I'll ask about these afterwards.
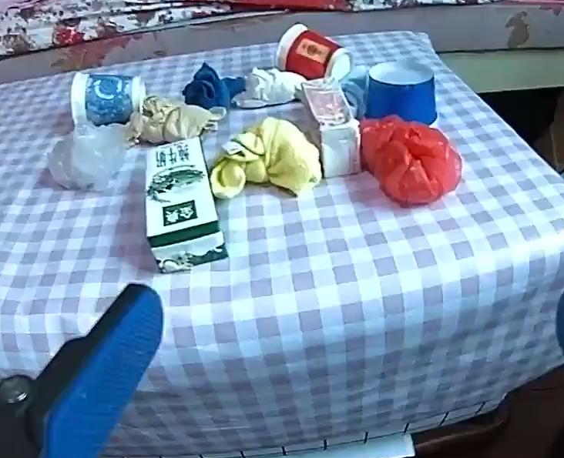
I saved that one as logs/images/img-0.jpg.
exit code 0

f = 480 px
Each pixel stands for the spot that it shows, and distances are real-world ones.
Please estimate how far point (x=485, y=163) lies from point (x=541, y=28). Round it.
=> 25 inches
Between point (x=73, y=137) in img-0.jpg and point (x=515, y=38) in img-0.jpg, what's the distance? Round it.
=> 33 inches
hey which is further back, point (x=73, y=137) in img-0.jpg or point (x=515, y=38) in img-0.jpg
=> point (x=515, y=38) in img-0.jpg
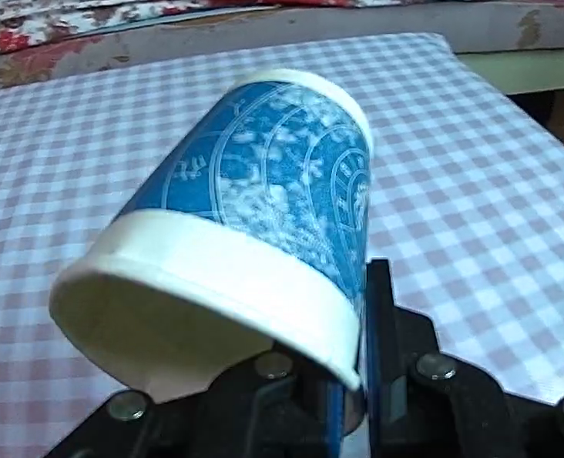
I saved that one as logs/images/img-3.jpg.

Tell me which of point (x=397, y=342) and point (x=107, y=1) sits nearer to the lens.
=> point (x=397, y=342)
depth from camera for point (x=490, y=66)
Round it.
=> 30 inches
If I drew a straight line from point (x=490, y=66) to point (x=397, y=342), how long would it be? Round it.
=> 33 inches
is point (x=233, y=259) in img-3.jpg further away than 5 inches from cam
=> no
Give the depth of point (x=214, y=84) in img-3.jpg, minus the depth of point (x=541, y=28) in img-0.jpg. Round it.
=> -11 inches
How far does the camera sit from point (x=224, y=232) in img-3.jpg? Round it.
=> 3 inches
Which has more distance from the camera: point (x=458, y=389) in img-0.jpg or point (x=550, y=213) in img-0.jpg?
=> point (x=458, y=389) in img-0.jpg
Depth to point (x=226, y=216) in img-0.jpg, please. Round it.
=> 15 inches
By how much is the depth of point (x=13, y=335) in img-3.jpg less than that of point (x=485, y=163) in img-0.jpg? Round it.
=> 5 inches
